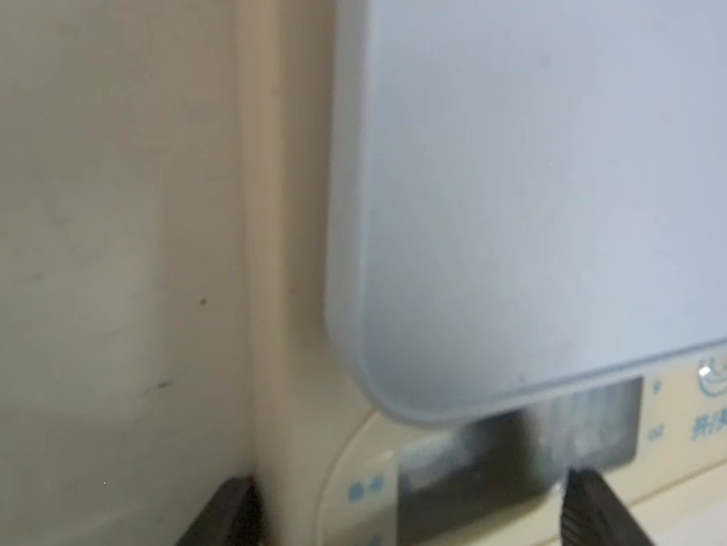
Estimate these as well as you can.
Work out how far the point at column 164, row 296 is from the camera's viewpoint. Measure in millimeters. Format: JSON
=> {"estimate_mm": 88}
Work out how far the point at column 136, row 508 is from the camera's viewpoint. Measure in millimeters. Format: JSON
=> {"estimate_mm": 98}
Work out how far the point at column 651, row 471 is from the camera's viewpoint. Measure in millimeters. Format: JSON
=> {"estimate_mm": 112}
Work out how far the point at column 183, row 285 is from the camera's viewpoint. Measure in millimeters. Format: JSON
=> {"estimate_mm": 88}
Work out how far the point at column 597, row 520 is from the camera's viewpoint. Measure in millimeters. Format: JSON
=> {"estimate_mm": 84}
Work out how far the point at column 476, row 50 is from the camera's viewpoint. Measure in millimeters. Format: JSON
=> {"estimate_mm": 60}
